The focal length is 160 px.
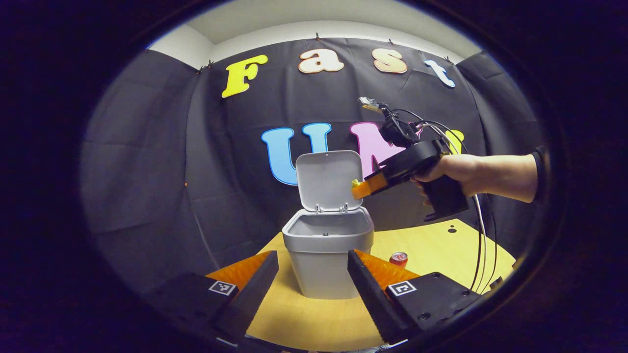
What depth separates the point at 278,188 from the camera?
767mm

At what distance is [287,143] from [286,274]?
647 millimetres

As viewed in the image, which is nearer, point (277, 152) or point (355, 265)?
point (355, 265)

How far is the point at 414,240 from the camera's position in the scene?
0.62 metres

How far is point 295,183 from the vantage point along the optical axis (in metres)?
0.74

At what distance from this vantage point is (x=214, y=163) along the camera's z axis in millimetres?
714

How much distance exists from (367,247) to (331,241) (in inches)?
3.28

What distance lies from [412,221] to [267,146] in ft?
2.97

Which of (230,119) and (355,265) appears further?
(230,119)

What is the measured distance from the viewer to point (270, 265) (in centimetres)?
11.4

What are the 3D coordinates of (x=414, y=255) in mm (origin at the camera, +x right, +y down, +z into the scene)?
(441, 373, 510)

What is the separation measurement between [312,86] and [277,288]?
38.86 inches

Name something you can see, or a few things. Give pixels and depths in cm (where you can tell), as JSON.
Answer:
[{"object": "red pop can", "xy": [398, 258], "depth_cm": 40.4}, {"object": "pale wooden tabletop", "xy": [319, 318]}]

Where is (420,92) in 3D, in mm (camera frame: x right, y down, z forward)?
(545, -520, 543)

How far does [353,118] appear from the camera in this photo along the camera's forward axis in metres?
0.64

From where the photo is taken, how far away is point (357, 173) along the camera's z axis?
1.473 ft

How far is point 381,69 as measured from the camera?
1.804 feet
